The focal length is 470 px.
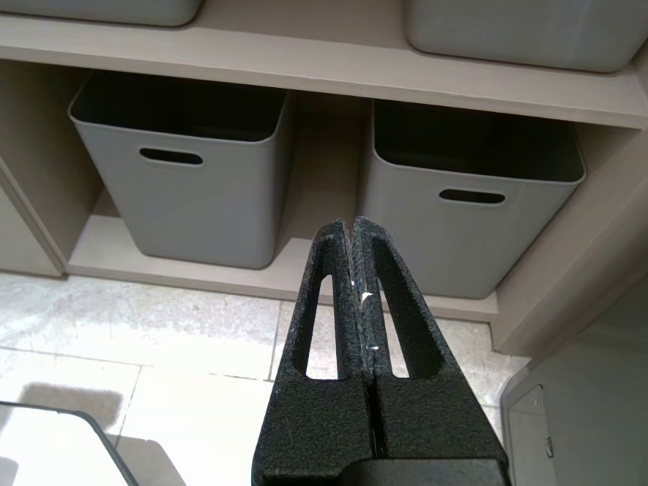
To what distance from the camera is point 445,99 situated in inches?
18.82

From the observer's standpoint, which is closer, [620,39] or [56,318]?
[620,39]

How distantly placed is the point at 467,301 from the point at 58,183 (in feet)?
2.249

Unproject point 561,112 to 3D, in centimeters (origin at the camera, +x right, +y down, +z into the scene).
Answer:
(23.4, -12.9, 47.8)

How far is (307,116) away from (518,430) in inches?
28.09

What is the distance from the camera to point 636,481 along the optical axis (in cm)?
43.0

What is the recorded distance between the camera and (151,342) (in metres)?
0.764

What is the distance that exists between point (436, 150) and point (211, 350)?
528mm

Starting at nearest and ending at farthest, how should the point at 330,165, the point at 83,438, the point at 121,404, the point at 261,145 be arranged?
the point at 83,438 < the point at 261,145 < the point at 121,404 < the point at 330,165

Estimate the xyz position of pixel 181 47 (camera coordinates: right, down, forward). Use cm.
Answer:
(-14.5, -19.9, 48.2)

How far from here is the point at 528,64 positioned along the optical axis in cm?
50.0

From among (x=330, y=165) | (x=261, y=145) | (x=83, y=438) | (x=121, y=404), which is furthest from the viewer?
(x=330, y=165)

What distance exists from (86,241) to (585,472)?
2.600 ft

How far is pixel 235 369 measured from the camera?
0.751 meters

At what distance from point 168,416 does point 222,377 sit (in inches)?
3.74

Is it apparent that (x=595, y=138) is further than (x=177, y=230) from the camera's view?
No

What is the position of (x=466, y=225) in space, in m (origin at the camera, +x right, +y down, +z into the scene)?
(0.187, -0.024, 0.640)

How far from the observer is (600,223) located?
0.551 meters

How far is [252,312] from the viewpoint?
0.813 m

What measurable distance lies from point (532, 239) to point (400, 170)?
0.765 feet

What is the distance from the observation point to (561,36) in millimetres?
467

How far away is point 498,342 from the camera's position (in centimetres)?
80.4

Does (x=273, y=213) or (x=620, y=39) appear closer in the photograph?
(x=620, y=39)
